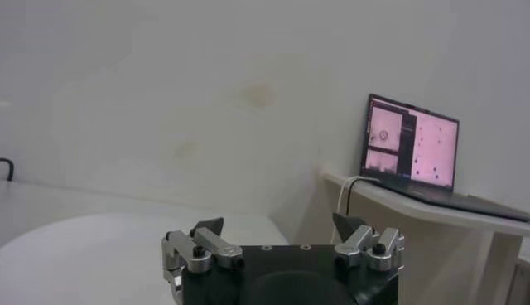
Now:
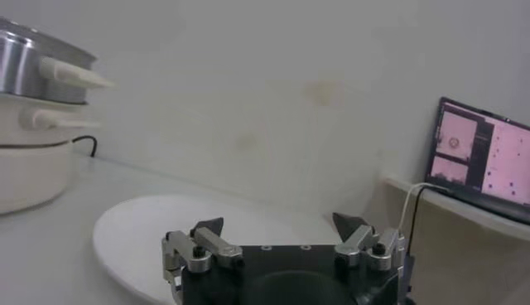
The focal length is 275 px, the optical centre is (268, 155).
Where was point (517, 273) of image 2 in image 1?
[446, 247]
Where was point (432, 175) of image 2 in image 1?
[366, 167]
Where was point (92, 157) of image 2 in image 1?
[9, 180]
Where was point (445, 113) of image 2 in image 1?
[374, 109]
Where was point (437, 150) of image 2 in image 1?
[369, 143]
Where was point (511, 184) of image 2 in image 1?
[434, 169]
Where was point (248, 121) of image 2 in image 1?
[184, 129]
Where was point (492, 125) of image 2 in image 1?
[415, 117]
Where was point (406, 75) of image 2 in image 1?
[335, 74]
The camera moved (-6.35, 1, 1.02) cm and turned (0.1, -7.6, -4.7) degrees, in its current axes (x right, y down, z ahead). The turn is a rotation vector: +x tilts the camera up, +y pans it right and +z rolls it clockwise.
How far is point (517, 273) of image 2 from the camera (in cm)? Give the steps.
In image 1: (446, 247)
Lens distortion: small
Without the rotation = (446, 247) rotated by (-0.1, 7.6, 4.7) degrees = (494, 274)
Shift in x = 494 - 517 = -23 px
Pixels from centre = 494 - 268 = 226 px
Depth = (focal length × move right - pixels from centre × move ahead) / shift = (275 × (-6.35) - 226 × 1.02) / (-23) = (-1746.25 - 230.52) / (-23) = -1976.77 / (-23) = 85.9 cm
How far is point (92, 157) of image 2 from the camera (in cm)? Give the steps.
In image 1: (9, 180)
Lens distortion: small
Without the rotation = (9, 180) rotated by (-0.1, 7.6, 4.7) degrees = (69, 160)
Shift in x = 69 - 92 = -23 px
Pixels from centre = 69 - 268 = -199 px
Depth = (focal length × move right - pixels from centre × move ahead) / shift = (275 × (-6.35) - (-199) × 1.02) / (-23) = (-1746.25 - (-202.98)) / (-23) = -1543.27 / (-23) = 67.1 cm
